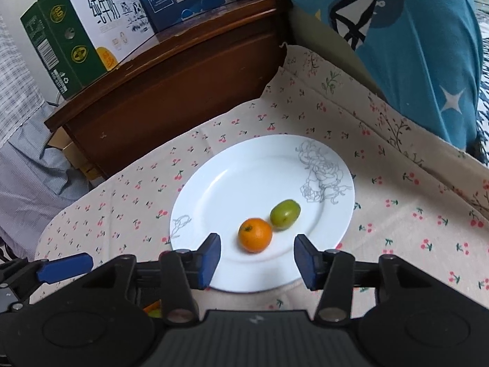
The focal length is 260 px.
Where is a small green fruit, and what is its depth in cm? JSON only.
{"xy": [285, 214], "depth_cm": 23.6}
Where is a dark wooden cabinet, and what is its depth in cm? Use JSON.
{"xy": [168, 90], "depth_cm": 40.8}
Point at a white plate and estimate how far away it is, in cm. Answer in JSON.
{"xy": [245, 185], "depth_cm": 30.6}
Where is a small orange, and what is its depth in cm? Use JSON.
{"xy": [255, 235], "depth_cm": 22.5}
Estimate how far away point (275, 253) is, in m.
0.230
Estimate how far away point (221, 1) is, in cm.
47.8
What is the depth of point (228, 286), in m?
0.213
